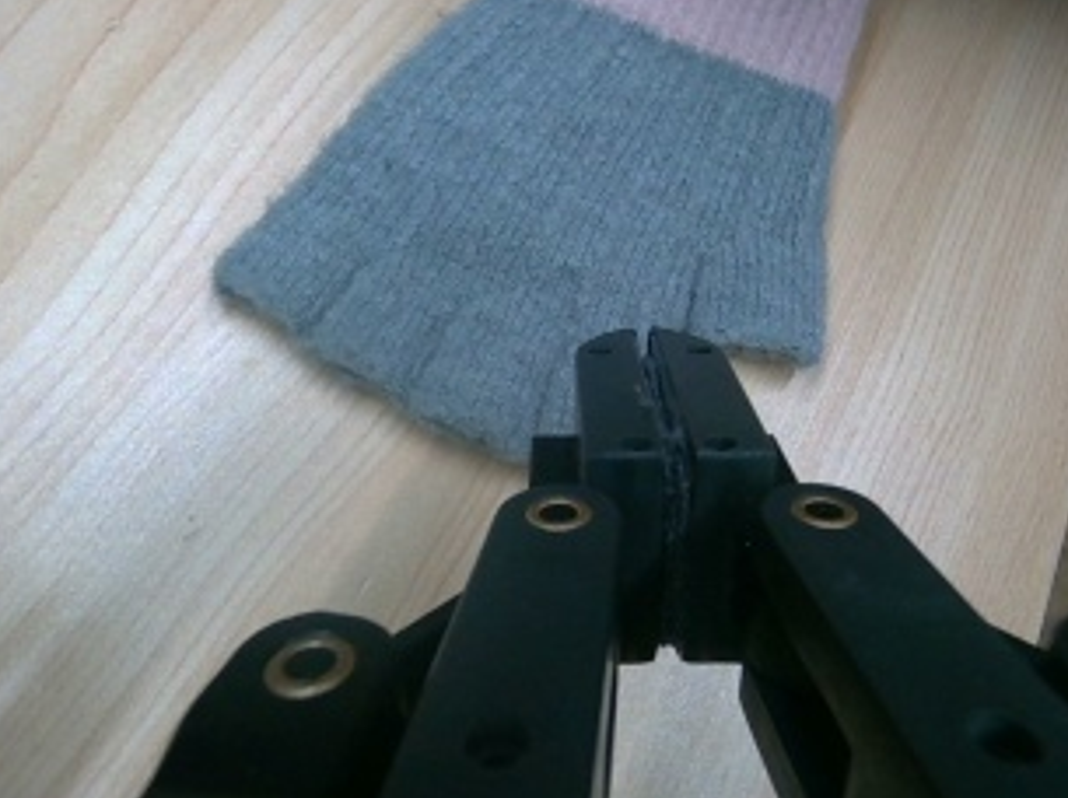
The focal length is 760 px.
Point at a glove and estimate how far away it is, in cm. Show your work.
Location: (562, 190)
Edge pixels: (260, 224), (821, 224)
Span in pixels = 821 - 260 = 561 px
Real span: about 12.0 cm
Depth = focal length * real span / span in pixels = 760 * 12.0 / 561 = 16.3 cm
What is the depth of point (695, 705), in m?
0.138
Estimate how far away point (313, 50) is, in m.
0.170
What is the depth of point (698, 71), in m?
0.181
